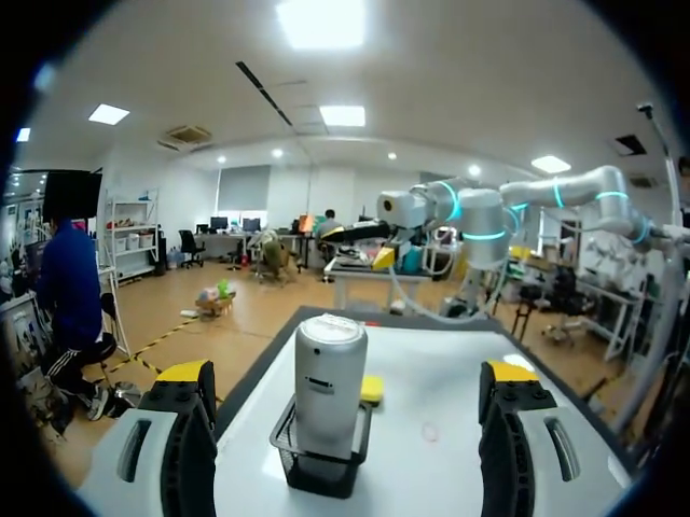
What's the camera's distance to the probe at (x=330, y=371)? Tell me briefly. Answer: Approximately 0.13 m.
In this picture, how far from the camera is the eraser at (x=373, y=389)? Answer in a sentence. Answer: It's roughly 0.32 m from the lens.
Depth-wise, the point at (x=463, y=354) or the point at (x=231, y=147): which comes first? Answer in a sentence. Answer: The point at (x=463, y=354) is closer.
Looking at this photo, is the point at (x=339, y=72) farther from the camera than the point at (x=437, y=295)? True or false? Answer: False
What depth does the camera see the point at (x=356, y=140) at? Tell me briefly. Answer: 3.50 m from the camera.
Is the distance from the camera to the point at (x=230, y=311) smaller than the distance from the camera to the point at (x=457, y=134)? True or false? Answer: True
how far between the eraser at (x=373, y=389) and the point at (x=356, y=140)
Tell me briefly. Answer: roughly 3.96 m
